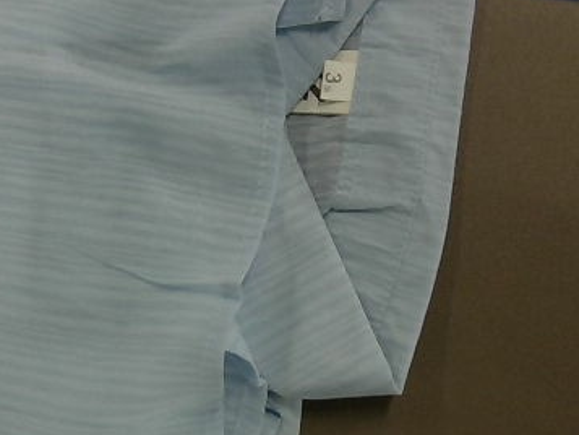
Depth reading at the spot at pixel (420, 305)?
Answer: 0.272 m
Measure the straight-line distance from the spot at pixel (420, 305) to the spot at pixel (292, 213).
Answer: 0.057 m
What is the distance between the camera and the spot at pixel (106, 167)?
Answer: 0.289 m
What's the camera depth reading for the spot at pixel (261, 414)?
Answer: 0.271 m
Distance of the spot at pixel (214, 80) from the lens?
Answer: 0.291 m
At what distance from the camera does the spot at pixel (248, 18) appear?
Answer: 0.292 m
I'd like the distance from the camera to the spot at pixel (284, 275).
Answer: 0.277 m
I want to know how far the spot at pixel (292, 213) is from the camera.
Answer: 0.281 m
